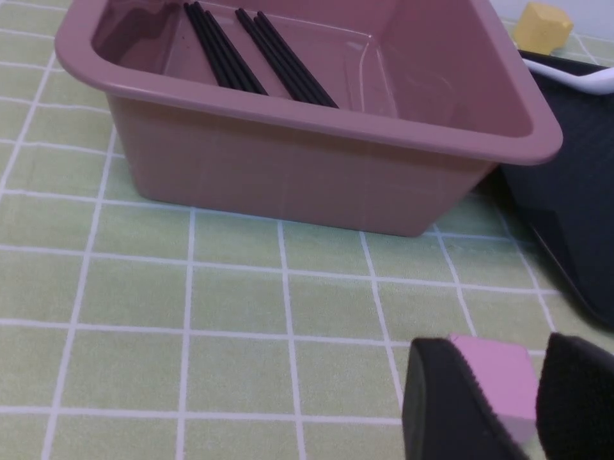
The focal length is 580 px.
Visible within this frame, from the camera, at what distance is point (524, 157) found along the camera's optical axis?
270mm

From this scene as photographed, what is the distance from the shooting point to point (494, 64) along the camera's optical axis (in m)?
0.34

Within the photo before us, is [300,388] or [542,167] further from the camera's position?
[542,167]

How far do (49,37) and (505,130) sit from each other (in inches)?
12.49

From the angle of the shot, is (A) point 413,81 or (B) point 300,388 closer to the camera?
(B) point 300,388

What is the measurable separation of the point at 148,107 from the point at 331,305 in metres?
0.13

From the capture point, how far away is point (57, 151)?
0.33 metres

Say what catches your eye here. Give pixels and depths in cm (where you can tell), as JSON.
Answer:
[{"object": "box", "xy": [310, 173], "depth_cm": 29.2}, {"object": "pink cube", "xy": [496, 376]}]

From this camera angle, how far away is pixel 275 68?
1.406 ft

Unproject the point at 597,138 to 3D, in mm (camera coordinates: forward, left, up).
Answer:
(478, -231, 73)

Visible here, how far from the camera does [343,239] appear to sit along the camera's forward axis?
0.34 m

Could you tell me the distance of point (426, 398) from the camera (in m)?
0.10

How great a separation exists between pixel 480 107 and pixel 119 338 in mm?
235

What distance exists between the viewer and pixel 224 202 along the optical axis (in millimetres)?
319

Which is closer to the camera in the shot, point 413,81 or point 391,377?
point 391,377

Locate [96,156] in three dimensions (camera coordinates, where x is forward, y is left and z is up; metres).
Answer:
(0.333, 0.123, 0.043)

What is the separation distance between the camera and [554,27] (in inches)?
21.74

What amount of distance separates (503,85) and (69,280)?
0.25 meters
